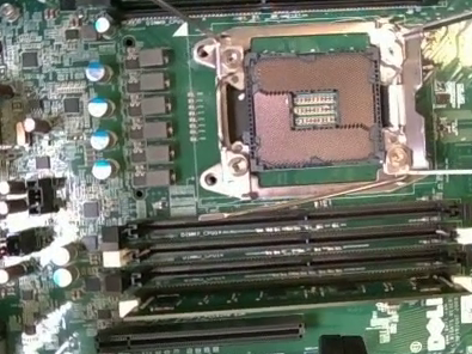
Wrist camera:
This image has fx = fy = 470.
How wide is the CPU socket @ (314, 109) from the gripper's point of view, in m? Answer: about 0.08 m
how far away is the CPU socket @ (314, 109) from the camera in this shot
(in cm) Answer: about 21 cm
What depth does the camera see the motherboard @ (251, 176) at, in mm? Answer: about 209 mm
